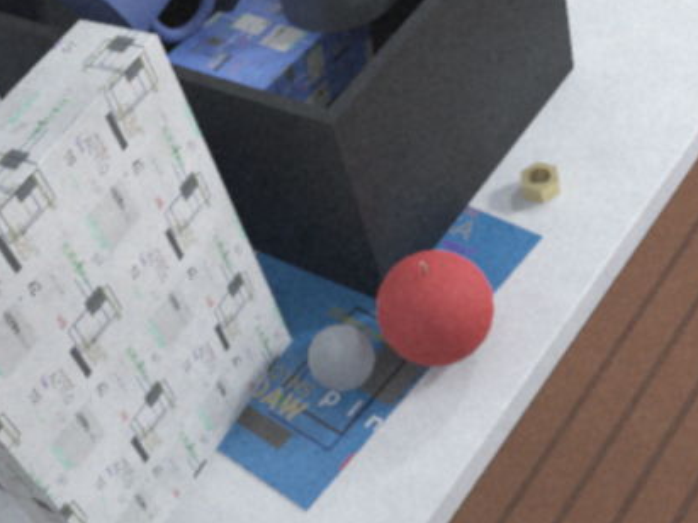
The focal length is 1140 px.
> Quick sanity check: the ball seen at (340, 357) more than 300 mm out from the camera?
yes
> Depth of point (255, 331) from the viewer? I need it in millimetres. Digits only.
746
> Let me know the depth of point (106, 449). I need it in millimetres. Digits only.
644
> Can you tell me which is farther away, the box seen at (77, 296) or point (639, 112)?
point (639, 112)
